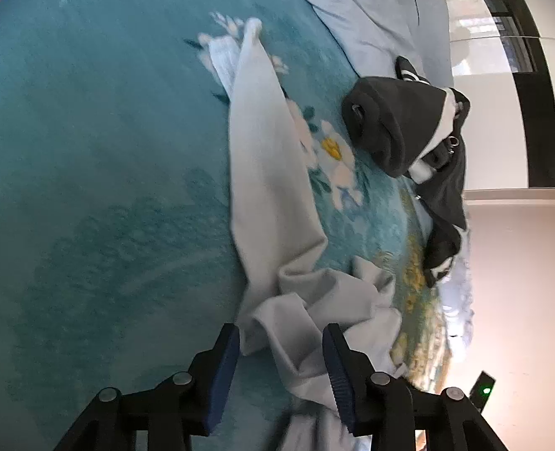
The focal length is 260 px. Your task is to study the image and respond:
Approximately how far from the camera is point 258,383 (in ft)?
0.51

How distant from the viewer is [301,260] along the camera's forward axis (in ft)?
0.62

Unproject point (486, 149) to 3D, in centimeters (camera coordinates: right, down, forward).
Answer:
(131.5, -54.3, 118.1)

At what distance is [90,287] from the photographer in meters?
0.10

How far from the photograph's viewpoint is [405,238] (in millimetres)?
378

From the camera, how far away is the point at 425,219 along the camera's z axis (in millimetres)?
439

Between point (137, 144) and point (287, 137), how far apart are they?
0.12m

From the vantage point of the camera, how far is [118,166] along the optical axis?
112mm

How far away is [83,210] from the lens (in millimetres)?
98

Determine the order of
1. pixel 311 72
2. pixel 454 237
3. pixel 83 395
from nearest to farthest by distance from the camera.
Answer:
pixel 83 395 < pixel 311 72 < pixel 454 237

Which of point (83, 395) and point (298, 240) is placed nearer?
point (83, 395)

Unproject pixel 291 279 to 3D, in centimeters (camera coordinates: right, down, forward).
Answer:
(0.9, 3.7, 17.4)

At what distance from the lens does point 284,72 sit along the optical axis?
0.21 meters

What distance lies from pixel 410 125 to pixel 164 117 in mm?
300

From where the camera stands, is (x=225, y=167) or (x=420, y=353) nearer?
(x=225, y=167)

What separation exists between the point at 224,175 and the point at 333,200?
119 mm

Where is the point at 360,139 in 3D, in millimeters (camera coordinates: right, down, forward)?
(94, -101, 272)

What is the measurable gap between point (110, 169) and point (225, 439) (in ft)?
0.60

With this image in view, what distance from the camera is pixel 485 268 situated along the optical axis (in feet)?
6.29

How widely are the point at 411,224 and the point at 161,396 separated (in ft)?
1.47

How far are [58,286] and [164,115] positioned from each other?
11.0 cm

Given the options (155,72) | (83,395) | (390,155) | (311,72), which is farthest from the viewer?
(390,155)
